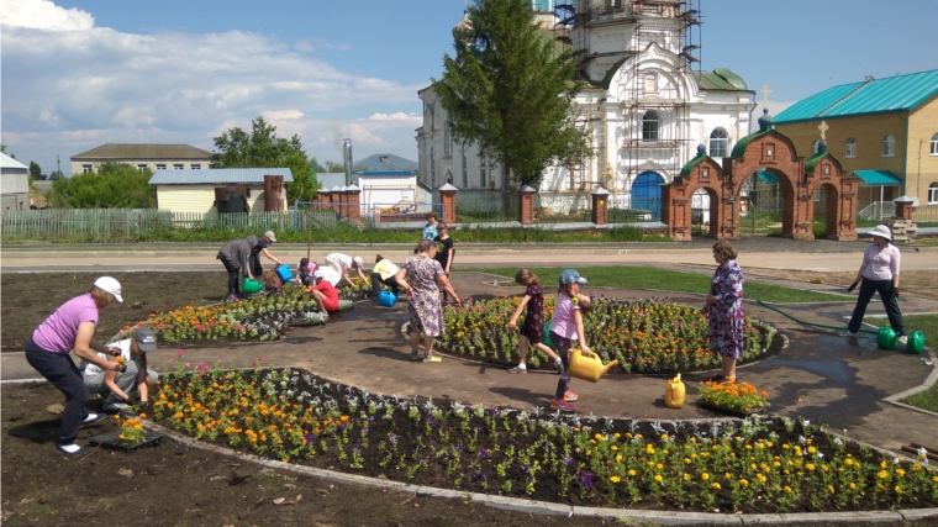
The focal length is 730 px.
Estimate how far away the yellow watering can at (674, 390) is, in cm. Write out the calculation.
Edges: (678, 373), (678, 408)
True size ≈ 38.3 cm
Apparent size = 408 - 373 = 35 px
Distance = focal length * true size / apparent size = 730 * 38.3 / 35 = 798.8 cm
